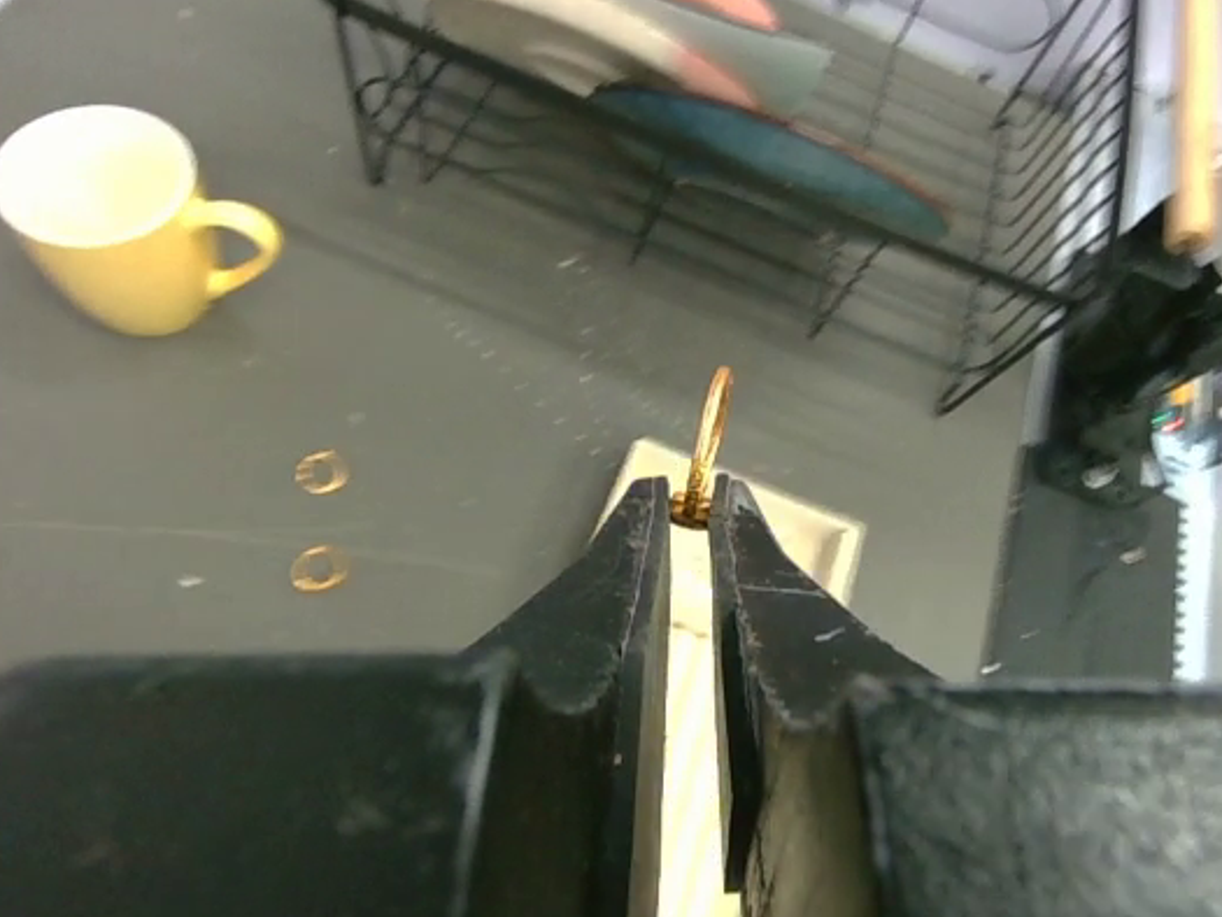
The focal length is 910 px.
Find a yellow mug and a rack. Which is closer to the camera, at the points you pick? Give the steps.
Yellow mug: at (96, 187), depth ≈ 44.7 cm
Rack: at (1016, 140), depth ≈ 71.7 cm
Depths: 44.7 < 71.7
Closer: yellow mug
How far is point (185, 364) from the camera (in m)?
0.486
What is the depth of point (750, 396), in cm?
55.6
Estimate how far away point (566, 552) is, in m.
0.486
